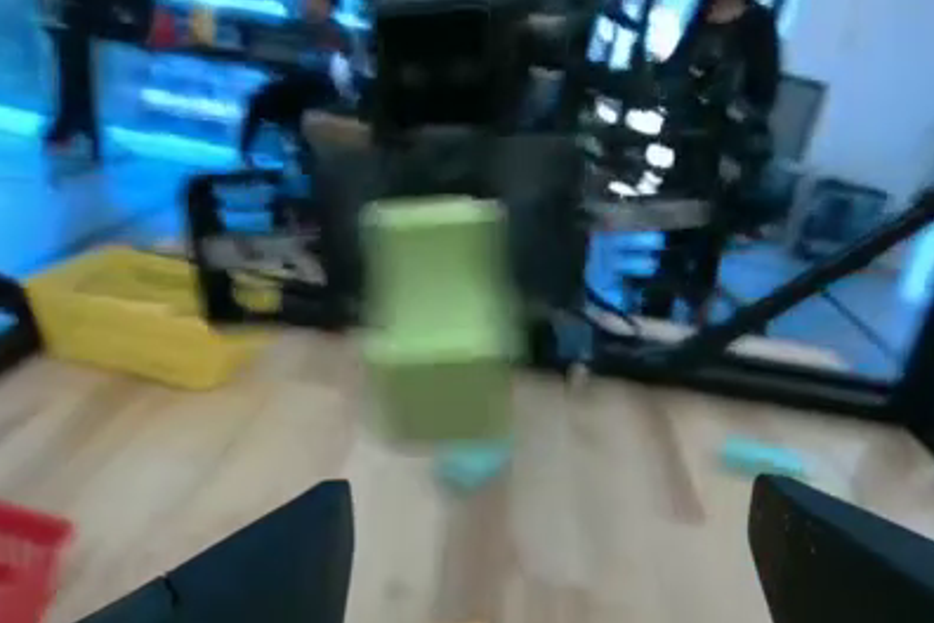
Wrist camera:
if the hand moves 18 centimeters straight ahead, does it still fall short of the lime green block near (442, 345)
no
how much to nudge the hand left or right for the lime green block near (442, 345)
Seen from the wrist camera, the lime green block near (442, 345) is offset from the fingertips by 2.0 centimeters to the left.
